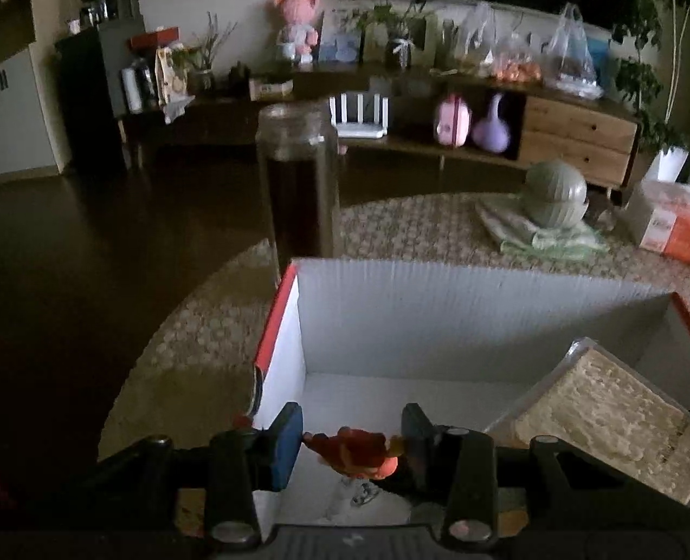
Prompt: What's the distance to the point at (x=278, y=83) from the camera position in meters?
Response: 1.65

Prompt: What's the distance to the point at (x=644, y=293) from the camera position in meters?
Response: 0.22

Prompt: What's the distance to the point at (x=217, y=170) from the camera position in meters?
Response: 1.95

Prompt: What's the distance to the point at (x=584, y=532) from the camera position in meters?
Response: 0.05

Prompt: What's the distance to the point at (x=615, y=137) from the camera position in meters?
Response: 1.30

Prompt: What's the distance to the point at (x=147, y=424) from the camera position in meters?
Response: 0.27

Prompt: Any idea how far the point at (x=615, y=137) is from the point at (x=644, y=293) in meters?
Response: 1.51

